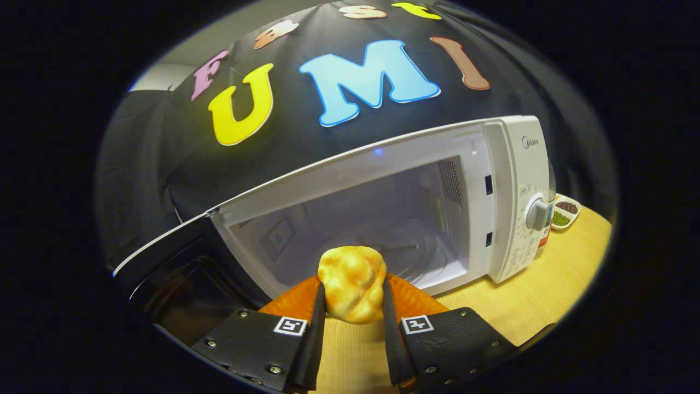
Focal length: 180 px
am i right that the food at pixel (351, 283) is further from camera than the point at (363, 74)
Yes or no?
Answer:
No
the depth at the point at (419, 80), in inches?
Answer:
14.2 inches
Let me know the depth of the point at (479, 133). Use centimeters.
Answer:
12.9 centimeters
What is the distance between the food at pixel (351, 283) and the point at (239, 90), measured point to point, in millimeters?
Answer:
743 millimeters
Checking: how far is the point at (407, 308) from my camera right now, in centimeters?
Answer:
8.1 centimeters
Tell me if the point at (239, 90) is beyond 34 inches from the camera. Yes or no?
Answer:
No
